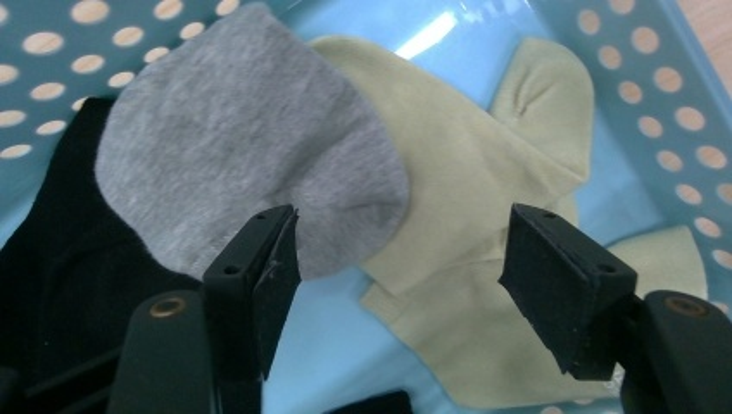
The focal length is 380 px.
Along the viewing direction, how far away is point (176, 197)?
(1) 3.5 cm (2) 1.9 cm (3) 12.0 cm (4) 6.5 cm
(3) 12.0 cm
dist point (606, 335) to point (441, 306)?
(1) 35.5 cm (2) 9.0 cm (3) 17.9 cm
(2) 9.0 cm
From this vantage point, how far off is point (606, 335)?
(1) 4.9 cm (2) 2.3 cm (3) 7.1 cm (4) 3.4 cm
(3) 7.1 cm
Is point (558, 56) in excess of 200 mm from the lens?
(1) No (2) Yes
(1) No
